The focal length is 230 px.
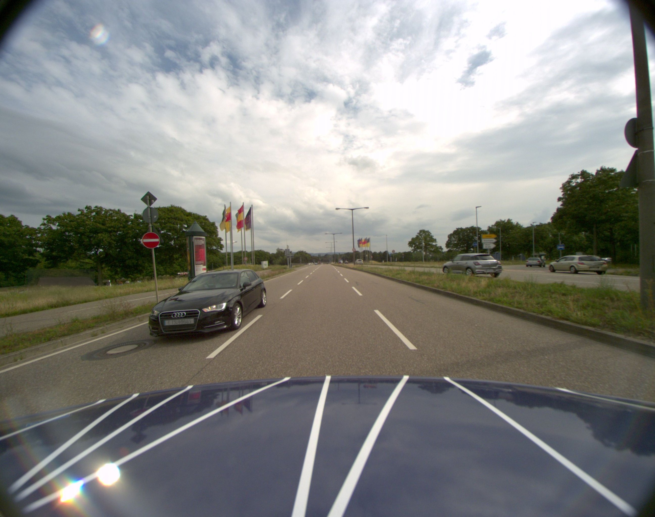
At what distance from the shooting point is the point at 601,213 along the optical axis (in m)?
25.6

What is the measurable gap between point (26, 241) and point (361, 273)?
4280 centimetres

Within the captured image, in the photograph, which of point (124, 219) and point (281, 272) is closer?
point (281, 272)

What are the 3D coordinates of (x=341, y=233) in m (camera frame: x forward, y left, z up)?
(73.81, -4.19, 8.72)

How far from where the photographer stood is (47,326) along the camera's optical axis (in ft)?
23.5

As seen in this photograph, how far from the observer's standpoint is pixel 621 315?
4.86 meters

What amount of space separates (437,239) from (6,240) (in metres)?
84.5

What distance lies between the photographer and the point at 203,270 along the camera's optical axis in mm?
19995

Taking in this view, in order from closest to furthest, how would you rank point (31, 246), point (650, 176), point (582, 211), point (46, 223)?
1. point (650, 176)
2. point (582, 211)
3. point (46, 223)
4. point (31, 246)

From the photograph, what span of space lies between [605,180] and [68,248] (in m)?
66.3

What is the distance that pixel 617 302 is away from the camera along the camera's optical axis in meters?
5.37

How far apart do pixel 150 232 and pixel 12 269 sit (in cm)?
1922

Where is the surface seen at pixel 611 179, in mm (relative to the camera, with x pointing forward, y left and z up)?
(25411, -31255, 8965)

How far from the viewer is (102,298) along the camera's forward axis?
39.3ft

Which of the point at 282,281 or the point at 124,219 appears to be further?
the point at 124,219

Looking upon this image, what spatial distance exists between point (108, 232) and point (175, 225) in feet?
28.0

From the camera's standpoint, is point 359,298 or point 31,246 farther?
point 31,246

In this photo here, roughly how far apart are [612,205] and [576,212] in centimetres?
269

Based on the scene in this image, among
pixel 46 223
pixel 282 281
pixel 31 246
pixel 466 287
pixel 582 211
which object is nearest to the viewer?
pixel 466 287

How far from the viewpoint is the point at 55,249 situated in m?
31.7

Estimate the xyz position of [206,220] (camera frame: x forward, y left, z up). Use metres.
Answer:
(41.14, 21.82, 7.35)

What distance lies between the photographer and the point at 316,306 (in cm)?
837

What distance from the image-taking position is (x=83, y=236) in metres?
32.7
